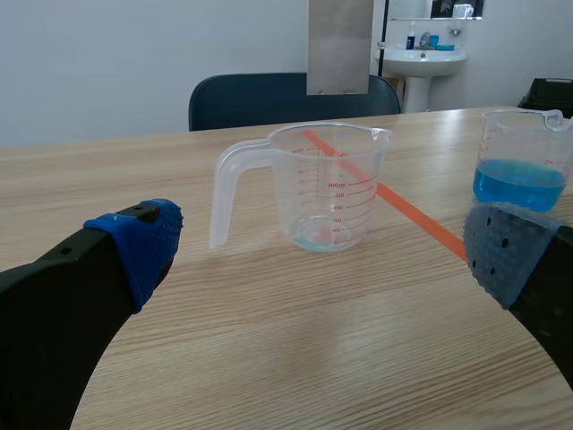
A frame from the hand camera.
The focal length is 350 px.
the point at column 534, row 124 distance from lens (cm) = 35.8
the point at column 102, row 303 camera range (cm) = 8.0
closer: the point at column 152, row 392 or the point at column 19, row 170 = point at column 152, row 392
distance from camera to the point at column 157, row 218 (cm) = 10.0
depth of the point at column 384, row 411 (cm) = 17.1
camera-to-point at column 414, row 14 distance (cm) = 204.8
